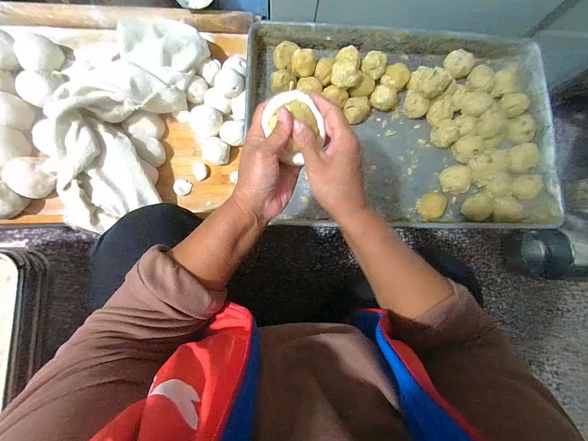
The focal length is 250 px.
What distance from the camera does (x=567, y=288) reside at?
767 mm

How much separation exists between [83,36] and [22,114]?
0.660 feet

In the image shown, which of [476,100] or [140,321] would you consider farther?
[476,100]

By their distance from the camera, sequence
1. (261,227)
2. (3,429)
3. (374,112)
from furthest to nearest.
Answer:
1. (374,112)
2. (261,227)
3. (3,429)

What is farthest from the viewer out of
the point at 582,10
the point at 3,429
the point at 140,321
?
the point at 582,10

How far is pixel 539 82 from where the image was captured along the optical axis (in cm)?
50.7

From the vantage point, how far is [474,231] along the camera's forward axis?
77.1 cm

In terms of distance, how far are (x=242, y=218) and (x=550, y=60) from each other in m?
0.988

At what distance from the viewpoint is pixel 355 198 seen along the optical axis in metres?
0.265

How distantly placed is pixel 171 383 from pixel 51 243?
73.6cm

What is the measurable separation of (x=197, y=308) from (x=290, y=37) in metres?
0.518

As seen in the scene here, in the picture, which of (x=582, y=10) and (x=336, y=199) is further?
(x=582, y=10)

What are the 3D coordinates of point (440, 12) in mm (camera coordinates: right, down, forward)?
(297, -421, 508)

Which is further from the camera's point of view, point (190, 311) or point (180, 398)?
point (190, 311)

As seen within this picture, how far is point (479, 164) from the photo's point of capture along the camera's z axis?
1.538ft

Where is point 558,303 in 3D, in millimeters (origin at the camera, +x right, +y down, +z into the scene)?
(805, 252, 762)

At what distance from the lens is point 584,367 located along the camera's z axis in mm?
742

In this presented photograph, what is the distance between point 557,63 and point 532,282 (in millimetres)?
623

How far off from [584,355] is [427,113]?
0.894m

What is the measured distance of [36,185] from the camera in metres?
0.426

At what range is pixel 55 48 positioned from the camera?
1.541 ft

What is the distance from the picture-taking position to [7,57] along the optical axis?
44.1 cm

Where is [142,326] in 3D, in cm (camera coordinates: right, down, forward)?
(-14.7, 10.3, 24.4)
